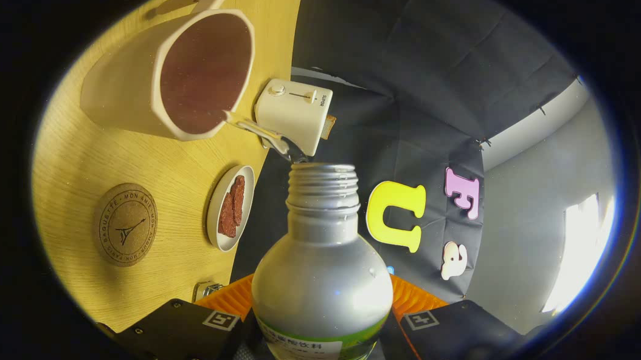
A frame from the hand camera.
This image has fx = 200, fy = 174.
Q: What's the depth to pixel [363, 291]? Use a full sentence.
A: Relative to the camera, pixel [363, 291] sits at a depth of 6.5 centimetres.
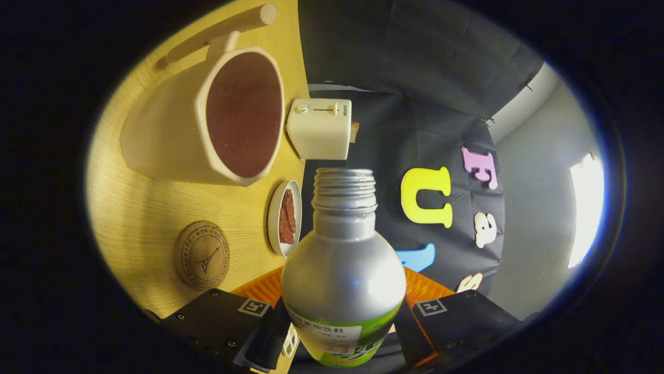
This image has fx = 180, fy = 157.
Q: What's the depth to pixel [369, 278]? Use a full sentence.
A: Relative to the camera, pixel [369, 278] sits at a depth of 6.5 centimetres.
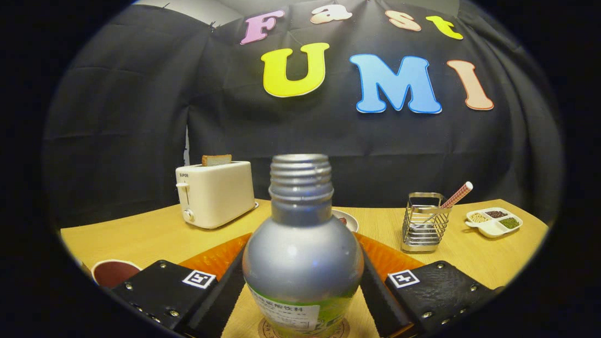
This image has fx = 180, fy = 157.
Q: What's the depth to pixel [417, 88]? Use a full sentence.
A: Relative to the camera, pixel [417, 88] sits at a depth of 48.9 centimetres.
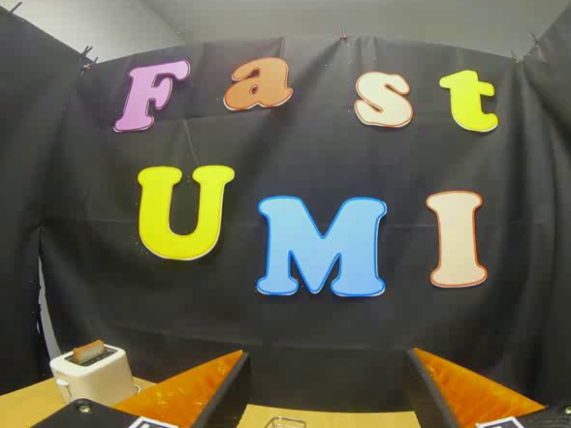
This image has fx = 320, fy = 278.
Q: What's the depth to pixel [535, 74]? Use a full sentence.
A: Relative to the camera, pixel [535, 74] sits at a depth of 71.9 centimetres.
